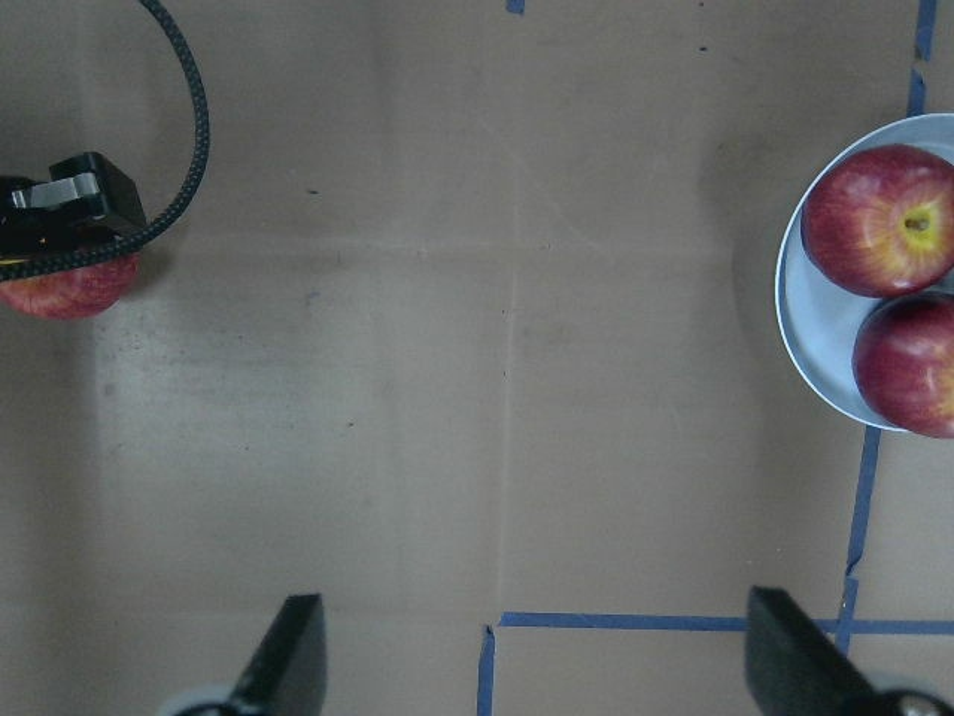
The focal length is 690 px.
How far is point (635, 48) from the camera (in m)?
0.40
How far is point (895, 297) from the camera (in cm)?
37.0
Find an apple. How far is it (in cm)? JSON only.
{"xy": [880, 215], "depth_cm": 34.4}
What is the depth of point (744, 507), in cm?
44.5
